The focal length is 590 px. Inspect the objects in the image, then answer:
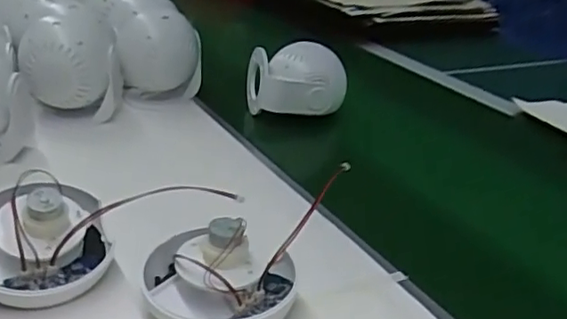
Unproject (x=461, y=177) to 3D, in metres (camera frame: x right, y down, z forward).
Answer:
(0.236, 0.024, 0.786)

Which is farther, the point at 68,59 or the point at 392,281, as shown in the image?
the point at 68,59

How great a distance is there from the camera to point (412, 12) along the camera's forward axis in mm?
1161

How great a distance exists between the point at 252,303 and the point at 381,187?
17.21 inches

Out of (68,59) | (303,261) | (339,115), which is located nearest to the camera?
(303,261)

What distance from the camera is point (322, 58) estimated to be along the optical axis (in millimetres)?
743

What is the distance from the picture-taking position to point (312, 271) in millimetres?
464

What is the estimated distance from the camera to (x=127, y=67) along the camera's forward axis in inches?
31.26

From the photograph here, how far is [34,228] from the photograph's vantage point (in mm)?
418

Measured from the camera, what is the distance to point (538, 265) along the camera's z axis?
785 mm

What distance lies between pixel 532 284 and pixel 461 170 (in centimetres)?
18.4

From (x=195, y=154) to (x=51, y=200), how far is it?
26.1 cm

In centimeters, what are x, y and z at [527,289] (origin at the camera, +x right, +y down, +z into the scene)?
(33.0, 17.5, 80.1)

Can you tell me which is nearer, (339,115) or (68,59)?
(68,59)

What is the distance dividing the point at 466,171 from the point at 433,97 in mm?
121

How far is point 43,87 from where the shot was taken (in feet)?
2.342

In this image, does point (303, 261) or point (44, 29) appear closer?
point (303, 261)

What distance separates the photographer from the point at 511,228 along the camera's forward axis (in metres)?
0.783

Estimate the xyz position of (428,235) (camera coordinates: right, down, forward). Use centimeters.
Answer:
(20.1, 10.5, 81.9)

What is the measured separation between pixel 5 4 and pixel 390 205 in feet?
1.955

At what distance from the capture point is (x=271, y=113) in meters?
0.759

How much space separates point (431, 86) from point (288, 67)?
235 mm

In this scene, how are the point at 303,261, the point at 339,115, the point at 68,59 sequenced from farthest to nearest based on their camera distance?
1. the point at 339,115
2. the point at 68,59
3. the point at 303,261
